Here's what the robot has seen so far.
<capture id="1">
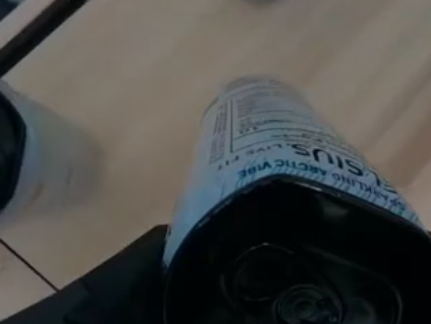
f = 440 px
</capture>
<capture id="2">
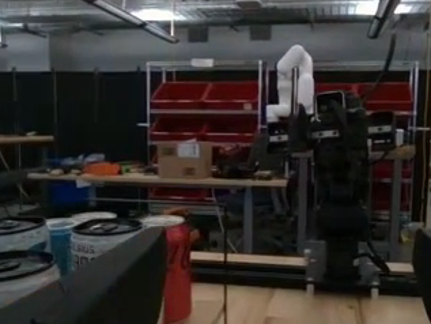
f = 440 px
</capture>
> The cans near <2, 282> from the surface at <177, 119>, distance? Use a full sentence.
Between the cans near <2, 282> and the surface at <177, 119>, the distance is 3640 millimetres.
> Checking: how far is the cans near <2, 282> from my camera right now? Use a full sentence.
The camera sees the cans near <2, 282> at a depth of 243 millimetres.
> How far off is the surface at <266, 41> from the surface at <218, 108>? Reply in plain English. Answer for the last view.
Straight-line distance, the surface at <218, 108> to the surface at <266, 41>: 1753 millimetres.
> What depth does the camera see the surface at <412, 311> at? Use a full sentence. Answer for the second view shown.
Looking through the camera, the surface at <412, 311> is about 644 millimetres away.
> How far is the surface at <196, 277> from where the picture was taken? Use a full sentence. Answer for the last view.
The range from the camera to the surface at <196, 277> is 808 millimetres.
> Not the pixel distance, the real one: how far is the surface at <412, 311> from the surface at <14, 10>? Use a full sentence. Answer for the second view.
The vector from the surface at <412, 311> to the surface at <14, 10> has a length of 5681 millimetres.
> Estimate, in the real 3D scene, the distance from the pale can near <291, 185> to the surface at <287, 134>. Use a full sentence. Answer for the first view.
The actual distance between the pale can near <291, 185> and the surface at <287, 134> is close to 27 millimetres.
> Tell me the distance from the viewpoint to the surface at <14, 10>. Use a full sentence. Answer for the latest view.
The distance between the lens and the surface at <14, 10> is 5312 millimetres.
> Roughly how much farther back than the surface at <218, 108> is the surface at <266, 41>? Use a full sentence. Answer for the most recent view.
The camera's distance to the surface at <266, 41> is greater than its distance to the surface at <218, 108> by 1368 millimetres.
